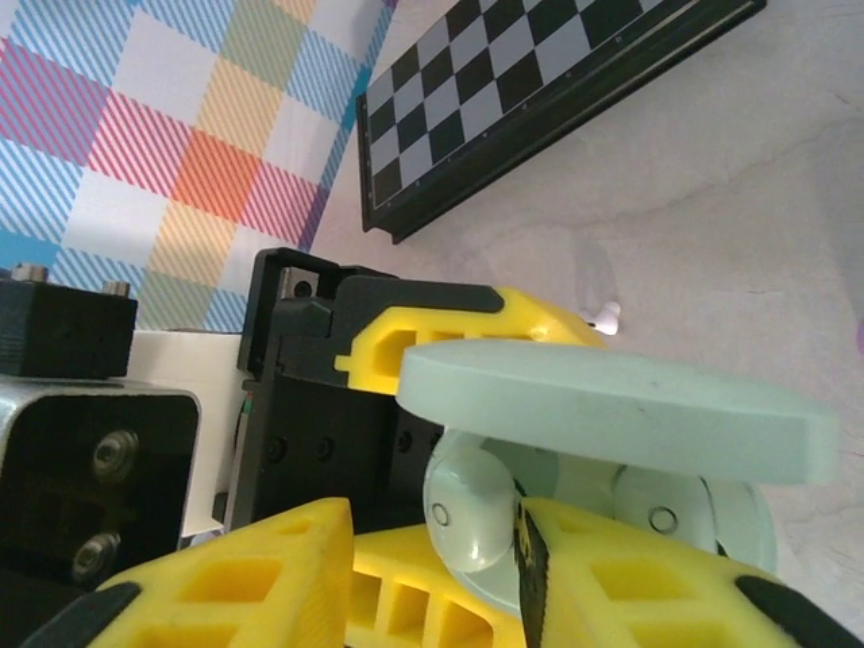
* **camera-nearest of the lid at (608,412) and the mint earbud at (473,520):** The lid.
